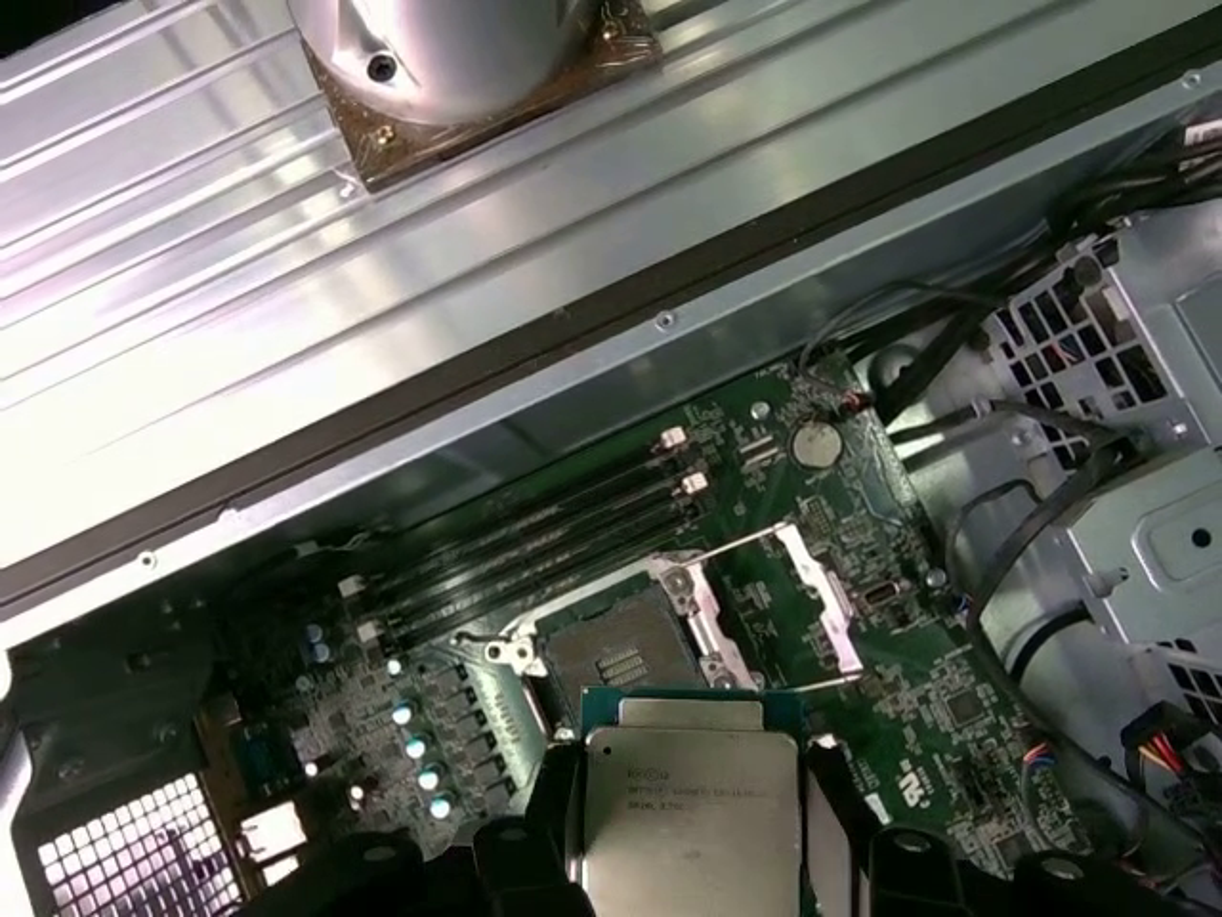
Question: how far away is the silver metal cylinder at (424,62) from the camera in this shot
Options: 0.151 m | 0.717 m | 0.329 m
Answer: 0.329 m

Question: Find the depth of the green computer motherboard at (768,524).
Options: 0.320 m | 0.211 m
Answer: 0.320 m

